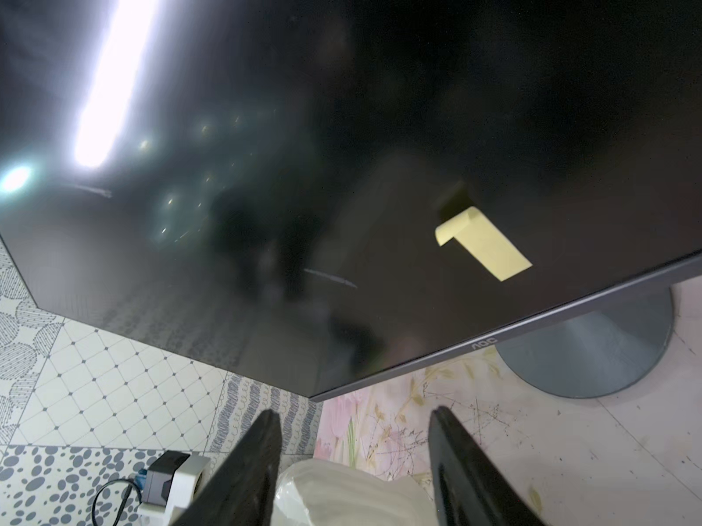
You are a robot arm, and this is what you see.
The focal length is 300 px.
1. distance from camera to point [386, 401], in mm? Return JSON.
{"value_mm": 607}
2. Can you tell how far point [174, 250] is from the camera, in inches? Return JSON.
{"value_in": 8.2}
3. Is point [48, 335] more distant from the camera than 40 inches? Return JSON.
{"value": false}
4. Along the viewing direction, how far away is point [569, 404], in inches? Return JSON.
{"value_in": 13.5}
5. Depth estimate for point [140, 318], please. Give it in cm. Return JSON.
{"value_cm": 31.2}
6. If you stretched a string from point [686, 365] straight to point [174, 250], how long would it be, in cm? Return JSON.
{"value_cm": 45.3}
